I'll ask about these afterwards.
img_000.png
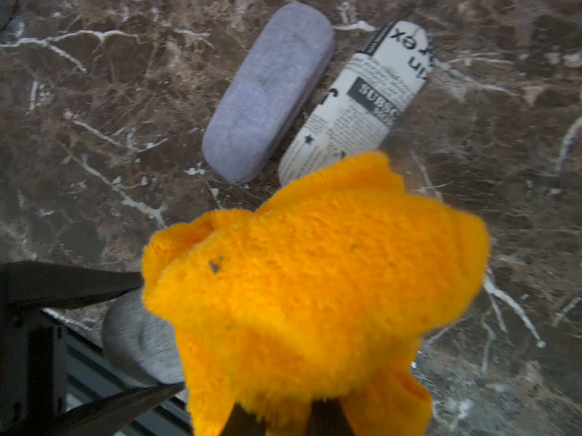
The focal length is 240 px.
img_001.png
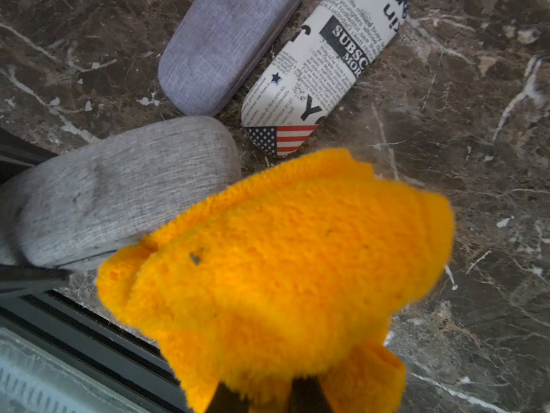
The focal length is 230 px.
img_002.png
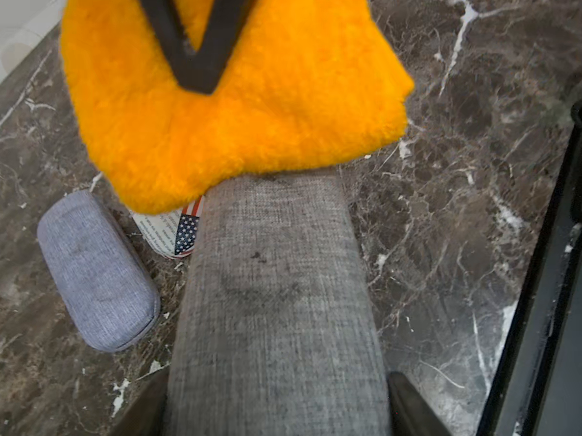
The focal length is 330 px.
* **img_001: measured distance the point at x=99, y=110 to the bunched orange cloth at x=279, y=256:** 10.8 in
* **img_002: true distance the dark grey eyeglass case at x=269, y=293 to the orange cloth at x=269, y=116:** 2.2 in
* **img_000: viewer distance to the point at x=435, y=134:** 8.5 in
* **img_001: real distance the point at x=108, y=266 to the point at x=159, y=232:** 0.9 in
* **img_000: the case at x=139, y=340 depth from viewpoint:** 5.8 in
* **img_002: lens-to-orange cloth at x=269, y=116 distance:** 4.5 in
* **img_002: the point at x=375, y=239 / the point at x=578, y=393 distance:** 5.6 in
